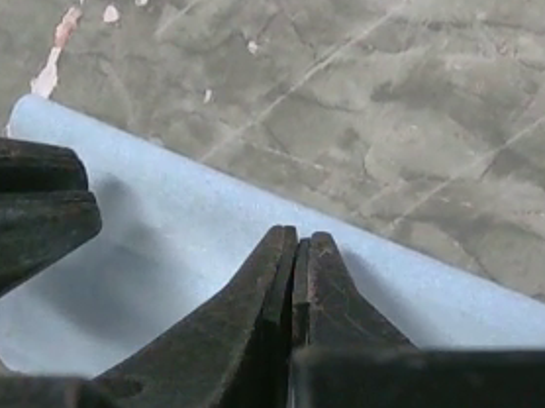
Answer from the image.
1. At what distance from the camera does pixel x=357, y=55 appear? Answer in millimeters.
158 millimeters
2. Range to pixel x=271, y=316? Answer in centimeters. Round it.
10 centimeters
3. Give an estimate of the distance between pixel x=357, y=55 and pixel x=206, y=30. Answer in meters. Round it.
0.03 meters
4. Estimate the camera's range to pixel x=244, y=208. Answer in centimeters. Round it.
17 centimeters
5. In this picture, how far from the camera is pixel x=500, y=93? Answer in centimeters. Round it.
15 centimeters
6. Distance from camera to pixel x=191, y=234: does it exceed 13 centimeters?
yes
